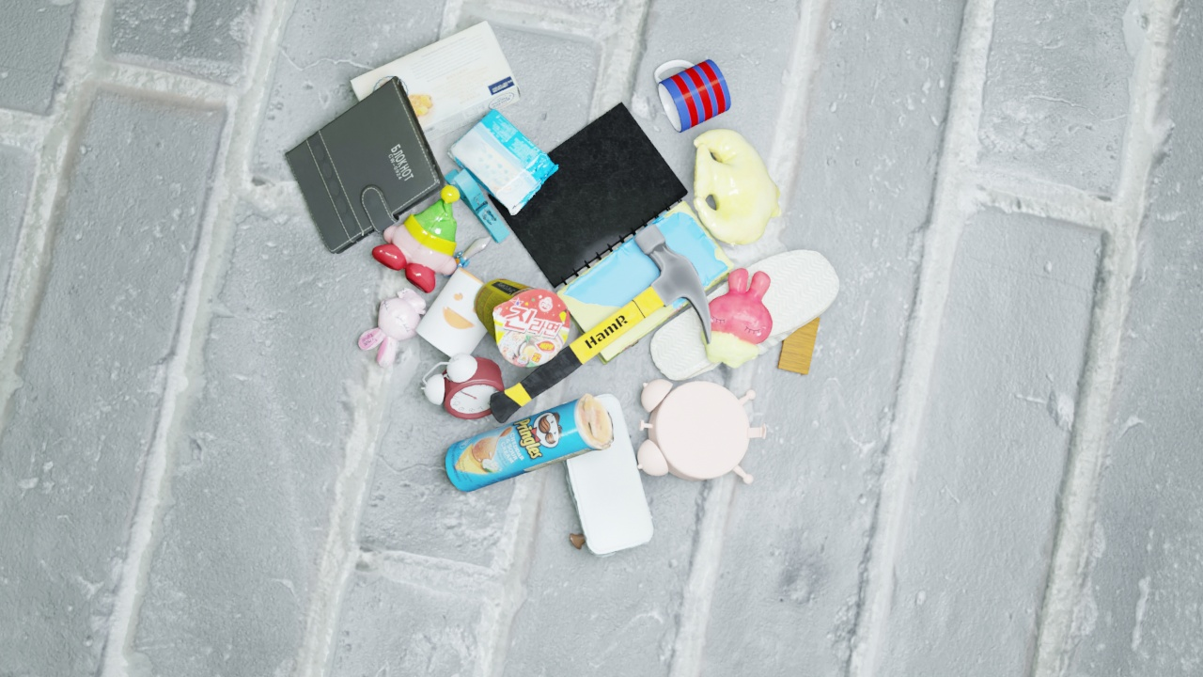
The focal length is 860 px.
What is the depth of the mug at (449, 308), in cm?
116.5
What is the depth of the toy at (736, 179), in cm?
117.2
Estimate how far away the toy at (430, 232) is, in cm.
116.7
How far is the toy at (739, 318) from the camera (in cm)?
114.0
